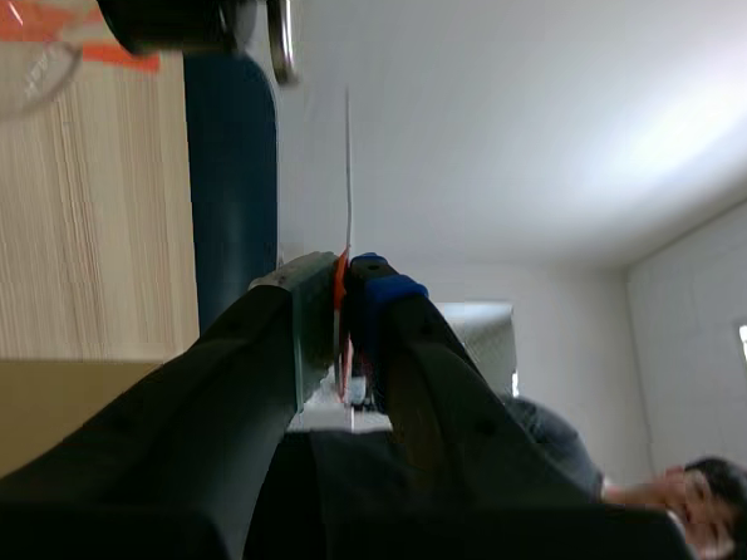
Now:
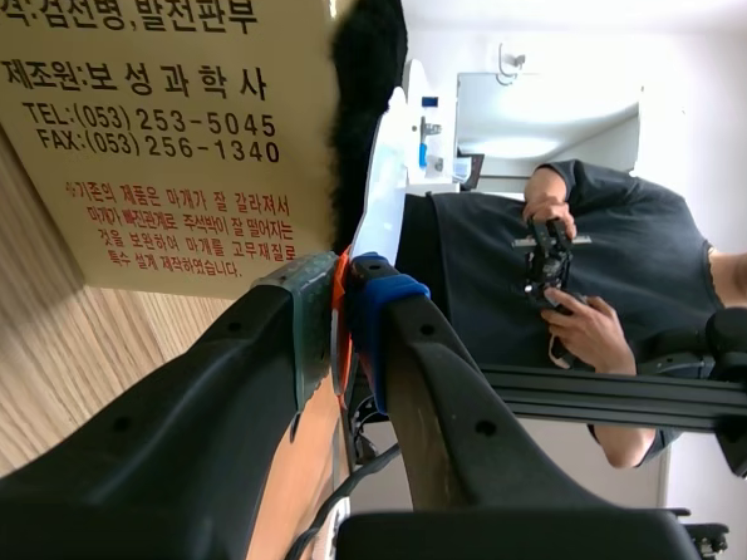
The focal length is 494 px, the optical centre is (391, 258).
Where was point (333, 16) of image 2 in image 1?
out of view
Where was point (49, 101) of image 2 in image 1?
out of view
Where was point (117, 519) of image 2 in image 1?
on the gripper
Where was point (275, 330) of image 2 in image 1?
on the gripper
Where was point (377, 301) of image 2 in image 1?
on the gripper
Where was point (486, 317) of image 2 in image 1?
out of view
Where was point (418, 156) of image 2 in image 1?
hidden
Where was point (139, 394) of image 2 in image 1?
on the gripper
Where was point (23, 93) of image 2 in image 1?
out of view
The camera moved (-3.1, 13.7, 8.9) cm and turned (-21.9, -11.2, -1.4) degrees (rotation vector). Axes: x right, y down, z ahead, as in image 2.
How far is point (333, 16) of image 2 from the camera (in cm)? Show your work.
Same point in image 1: out of view, so can't triangulate
Depth ≈ 11.4 cm
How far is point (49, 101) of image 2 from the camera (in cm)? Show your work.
Same point in image 1: out of view, so can't triangulate
Depth ≈ 13.4 cm
